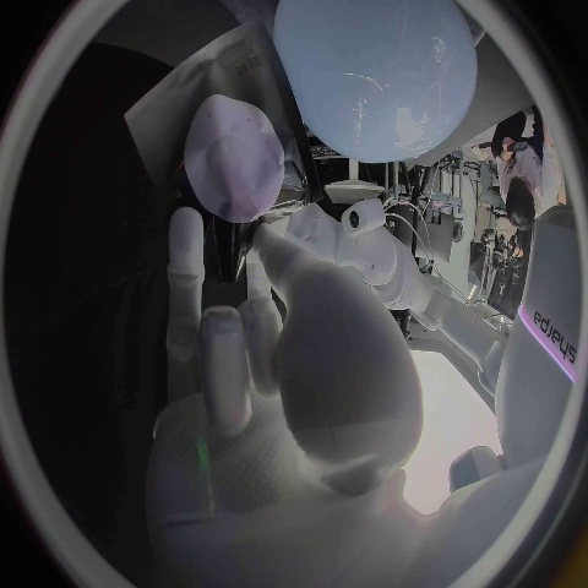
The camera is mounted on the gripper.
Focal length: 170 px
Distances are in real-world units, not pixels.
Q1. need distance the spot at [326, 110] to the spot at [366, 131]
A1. 3.2 centimetres.

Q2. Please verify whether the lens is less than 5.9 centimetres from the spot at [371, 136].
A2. No.

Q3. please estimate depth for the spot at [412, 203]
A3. 60.4 centimetres.

